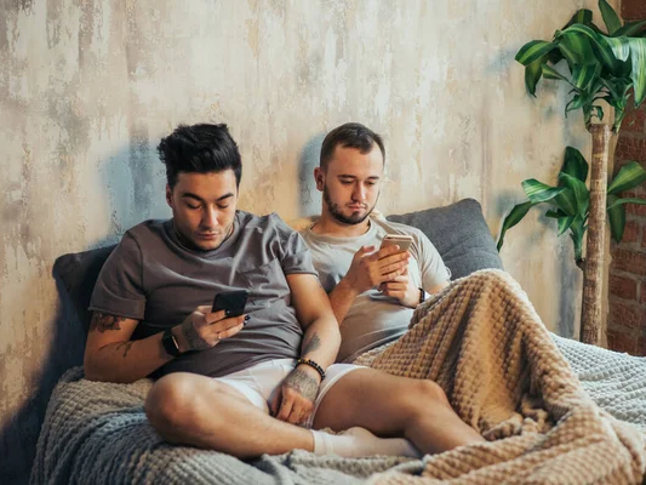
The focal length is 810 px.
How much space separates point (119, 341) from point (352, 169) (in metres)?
0.82

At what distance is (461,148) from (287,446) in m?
1.56

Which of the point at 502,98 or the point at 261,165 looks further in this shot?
the point at 502,98

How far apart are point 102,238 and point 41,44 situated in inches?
20.8

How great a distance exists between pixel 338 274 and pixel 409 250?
0.21 metres

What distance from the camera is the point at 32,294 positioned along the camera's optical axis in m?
2.11

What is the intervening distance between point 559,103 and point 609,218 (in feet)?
1.59

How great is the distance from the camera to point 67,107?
210cm

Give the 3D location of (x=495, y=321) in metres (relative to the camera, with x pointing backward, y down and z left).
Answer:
(-1.85, 0.18, -0.39)

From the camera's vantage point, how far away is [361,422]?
1.78m

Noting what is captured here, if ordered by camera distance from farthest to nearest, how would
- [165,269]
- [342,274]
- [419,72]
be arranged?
[419,72] > [342,274] > [165,269]

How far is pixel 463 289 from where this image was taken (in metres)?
1.90

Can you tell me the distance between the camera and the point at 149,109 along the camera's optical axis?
2.22 metres

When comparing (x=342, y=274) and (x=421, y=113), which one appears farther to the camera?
(x=421, y=113)

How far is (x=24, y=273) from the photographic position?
6.88 ft

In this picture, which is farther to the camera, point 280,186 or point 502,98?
point 502,98

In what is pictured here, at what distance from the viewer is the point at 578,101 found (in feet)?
9.19

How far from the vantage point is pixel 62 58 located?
207 cm

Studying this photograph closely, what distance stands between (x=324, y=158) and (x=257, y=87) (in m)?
0.29

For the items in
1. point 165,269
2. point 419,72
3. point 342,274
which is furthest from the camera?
point 419,72

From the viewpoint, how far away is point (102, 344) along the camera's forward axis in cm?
189

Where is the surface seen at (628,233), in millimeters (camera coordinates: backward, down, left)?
(-3168, -36, -1196)

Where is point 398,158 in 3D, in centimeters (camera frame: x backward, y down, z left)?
(-275, -29, -26)
